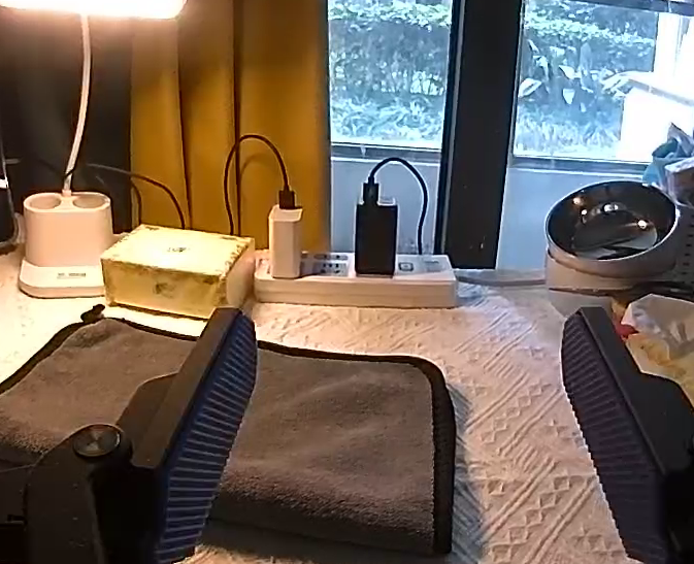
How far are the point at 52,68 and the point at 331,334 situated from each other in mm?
405

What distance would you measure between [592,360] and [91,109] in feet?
2.150

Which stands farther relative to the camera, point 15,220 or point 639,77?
point 639,77

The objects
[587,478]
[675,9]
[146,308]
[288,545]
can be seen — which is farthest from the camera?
[675,9]

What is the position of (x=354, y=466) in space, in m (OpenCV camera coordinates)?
(0.003, 0.109, 0.364)

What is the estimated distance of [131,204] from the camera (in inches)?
26.85

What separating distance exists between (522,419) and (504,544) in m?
0.125

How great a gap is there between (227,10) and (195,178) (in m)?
0.181

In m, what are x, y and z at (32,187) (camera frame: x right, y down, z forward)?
(-0.364, -0.093, 0.664)

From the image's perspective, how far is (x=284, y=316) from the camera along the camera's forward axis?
57.2 cm

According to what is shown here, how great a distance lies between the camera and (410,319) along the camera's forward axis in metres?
0.573

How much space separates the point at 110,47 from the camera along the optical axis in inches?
23.91

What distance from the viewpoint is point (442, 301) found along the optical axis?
1.950ft

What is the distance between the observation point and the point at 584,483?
0.362 metres

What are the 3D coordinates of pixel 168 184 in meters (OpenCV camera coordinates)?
(-0.190, -0.098, 0.652)

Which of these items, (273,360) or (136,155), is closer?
(273,360)

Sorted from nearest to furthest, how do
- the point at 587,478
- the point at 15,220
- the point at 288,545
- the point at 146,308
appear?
the point at 288,545, the point at 587,478, the point at 146,308, the point at 15,220

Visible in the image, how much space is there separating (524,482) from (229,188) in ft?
1.400

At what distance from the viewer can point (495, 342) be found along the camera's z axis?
1.743 ft

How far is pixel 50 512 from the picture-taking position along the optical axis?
0.239 ft

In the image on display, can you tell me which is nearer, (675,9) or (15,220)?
(15,220)

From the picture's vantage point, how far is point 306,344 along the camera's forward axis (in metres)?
0.526

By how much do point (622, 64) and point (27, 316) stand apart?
220.9cm
